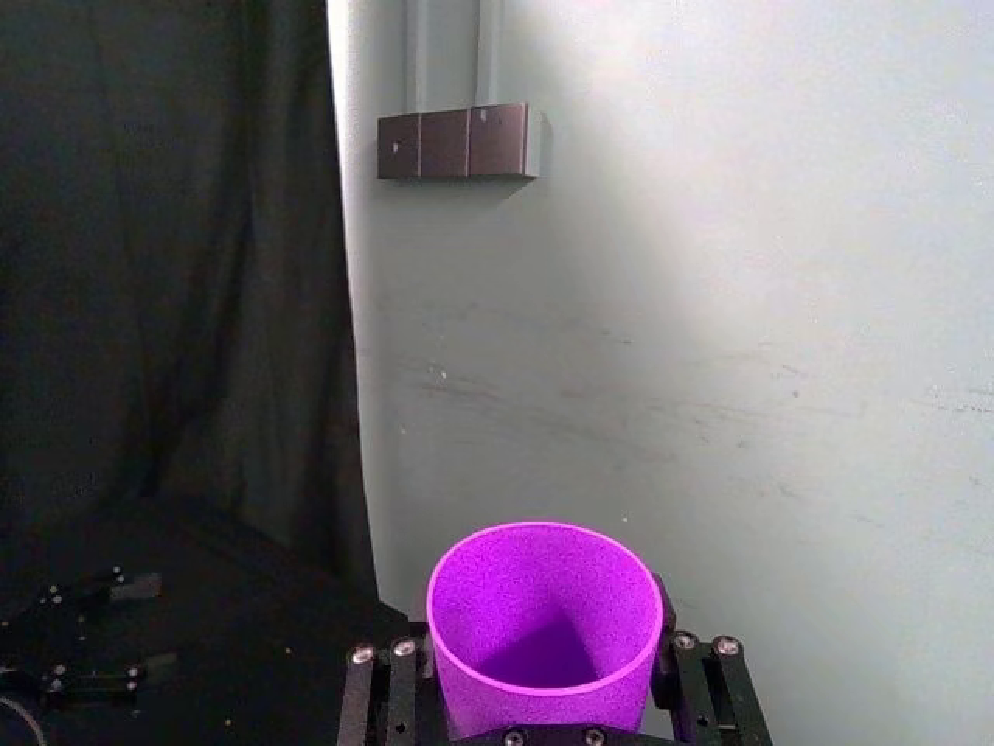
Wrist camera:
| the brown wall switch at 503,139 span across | 9.3 cm |
